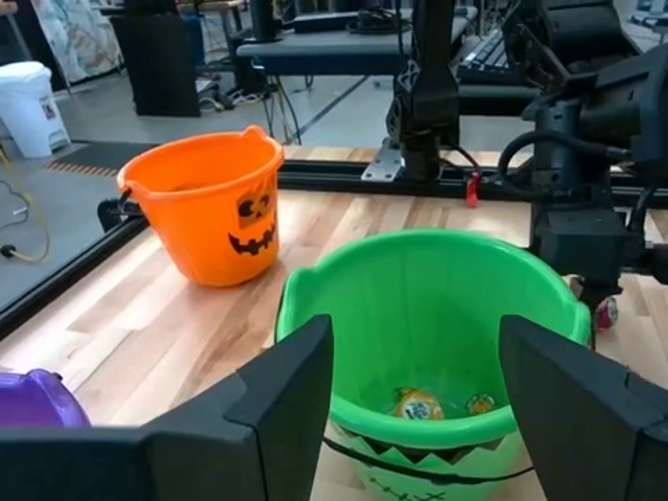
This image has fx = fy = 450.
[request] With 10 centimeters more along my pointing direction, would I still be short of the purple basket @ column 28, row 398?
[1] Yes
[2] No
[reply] 2
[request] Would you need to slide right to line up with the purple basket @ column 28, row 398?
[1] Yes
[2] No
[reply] 2
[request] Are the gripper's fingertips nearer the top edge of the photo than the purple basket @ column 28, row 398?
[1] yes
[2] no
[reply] 1
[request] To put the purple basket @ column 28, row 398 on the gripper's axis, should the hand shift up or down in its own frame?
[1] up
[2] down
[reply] 2
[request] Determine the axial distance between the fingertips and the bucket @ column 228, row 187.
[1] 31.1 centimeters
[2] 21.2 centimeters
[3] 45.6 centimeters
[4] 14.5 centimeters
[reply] 1
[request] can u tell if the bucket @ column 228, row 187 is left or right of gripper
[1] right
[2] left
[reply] 2
